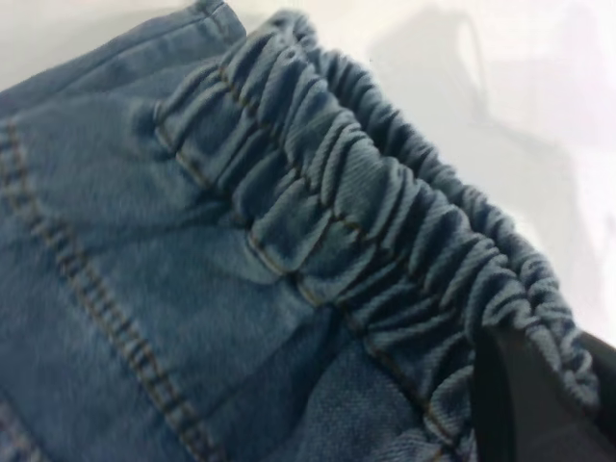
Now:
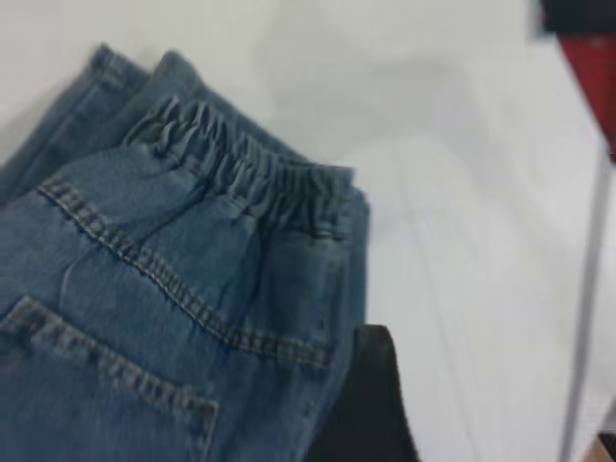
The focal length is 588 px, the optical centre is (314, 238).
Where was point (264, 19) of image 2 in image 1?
[399, 34]
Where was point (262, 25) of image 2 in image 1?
[395, 39]
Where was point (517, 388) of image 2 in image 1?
out of view
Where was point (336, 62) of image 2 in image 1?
[460, 107]
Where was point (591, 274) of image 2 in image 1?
out of view
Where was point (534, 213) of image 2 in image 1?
out of view
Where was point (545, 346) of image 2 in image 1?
out of view
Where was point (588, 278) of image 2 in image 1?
out of view
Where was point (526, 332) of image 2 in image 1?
out of view
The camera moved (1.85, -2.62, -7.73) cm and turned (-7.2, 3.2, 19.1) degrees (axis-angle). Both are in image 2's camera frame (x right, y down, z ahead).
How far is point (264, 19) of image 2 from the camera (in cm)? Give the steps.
Same point in image 1: (399, 34)
Lens distortion: small
Corrected for the turn = (399, 34) rotated by (7.2, -3.2, -19.1) degrees = (282, -63)
Parallax in y = -63 - 19 = -82 px
Pixels from centre = -63 - 238 = -301 px
Depth = (focal length * move down - pixels from centre * move ahead) / parallax = (588 * (-2.62) - (-301) * (-7.73)) / (-82) = (-1540.56 - 2326.73) / (-82) = -3867.29 / (-82) = 47.2 cm
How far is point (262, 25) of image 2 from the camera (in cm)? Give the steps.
Same point in image 1: (395, 39)
Lens distortion: small
Corrected for the turn = (395, 39) rotated by (7.2, -3.2, -19.1) degrees = (280, -57)
Parallax in y = -57 - 25 = -82 px
Pixels from centre = -57 - 238 = -295 px
Depth = (focal length * move down - pixels from centre * move ahead) / parallax = (588 * (-2.62) - (-295) * (-7.73)) / (-82) = (-1540.56 - 2280.35) / (-82) = -3820.91 / (-82) = 46.6 cm
